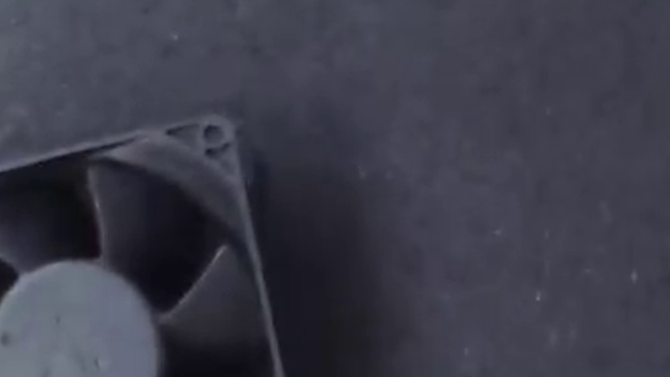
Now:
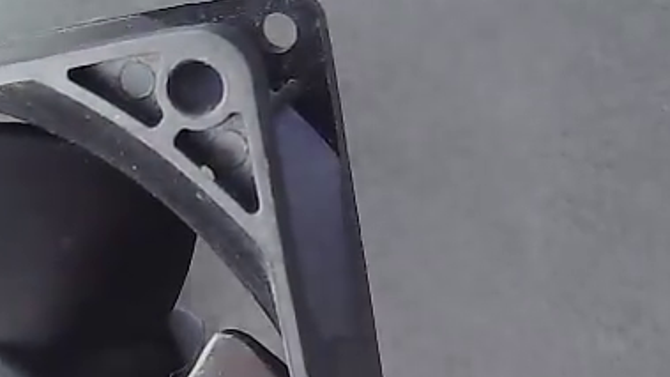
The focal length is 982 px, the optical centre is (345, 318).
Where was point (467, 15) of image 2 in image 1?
out of view
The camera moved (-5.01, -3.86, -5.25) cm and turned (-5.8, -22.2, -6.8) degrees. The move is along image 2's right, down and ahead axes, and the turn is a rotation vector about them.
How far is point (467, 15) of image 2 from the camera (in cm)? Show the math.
Match in image 1: out of view, so can't triangulate
Depth ≈ 31.1 cm
